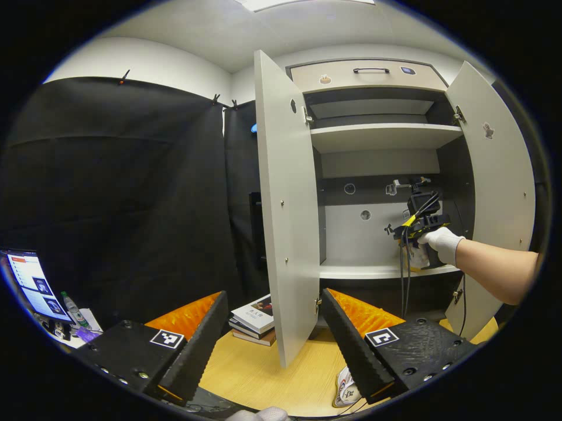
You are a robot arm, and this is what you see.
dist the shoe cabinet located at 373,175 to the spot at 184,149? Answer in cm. 84.5 centimeters
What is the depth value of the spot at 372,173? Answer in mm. 624 millimeters
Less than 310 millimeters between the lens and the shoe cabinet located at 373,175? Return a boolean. False
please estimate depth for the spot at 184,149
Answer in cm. 77.3 centimeters
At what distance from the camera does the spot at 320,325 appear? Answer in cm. 44.5 centimeters
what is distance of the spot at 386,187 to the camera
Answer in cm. 60.8 centimeters
